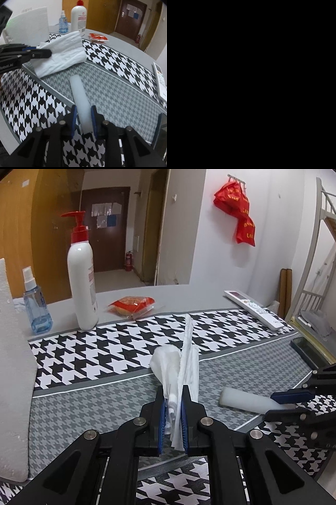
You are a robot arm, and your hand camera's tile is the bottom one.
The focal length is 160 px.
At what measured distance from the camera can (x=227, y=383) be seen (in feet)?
0.622

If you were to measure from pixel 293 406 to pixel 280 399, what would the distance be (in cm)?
3.4

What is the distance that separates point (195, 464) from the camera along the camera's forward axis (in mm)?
109

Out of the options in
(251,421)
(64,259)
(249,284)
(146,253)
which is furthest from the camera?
(146,253)

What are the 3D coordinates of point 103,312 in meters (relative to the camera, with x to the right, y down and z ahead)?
(-0.131, -0.051, 0.304)

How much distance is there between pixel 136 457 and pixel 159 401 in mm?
41

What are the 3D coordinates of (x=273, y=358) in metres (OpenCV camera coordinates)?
(0.184, 0.034, 0.237)

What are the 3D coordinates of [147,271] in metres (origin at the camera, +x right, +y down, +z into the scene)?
(-0.352, -1.129, 2.592)

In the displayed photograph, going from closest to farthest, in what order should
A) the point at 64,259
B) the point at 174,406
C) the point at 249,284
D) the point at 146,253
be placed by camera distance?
the point at 174,406
the point at 249,284
the point at 64,259
the point at 146,253

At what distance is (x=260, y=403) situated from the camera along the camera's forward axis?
0.492ft

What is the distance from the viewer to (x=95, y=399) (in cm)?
15.5

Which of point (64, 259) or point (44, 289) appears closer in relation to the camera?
point (44, 289)

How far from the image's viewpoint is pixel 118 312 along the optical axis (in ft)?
1.002

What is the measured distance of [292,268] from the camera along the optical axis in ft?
5.214

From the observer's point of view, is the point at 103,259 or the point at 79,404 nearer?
the point at 79,404

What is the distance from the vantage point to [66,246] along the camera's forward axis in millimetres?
1753

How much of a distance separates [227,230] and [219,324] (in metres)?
1.253

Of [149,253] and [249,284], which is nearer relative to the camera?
[249,284]

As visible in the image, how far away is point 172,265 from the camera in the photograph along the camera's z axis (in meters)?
1.541

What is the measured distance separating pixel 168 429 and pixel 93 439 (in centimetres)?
6.0

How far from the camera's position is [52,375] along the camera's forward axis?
17.0cm

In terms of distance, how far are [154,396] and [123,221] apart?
12.283ft

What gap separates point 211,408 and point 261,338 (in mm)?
200
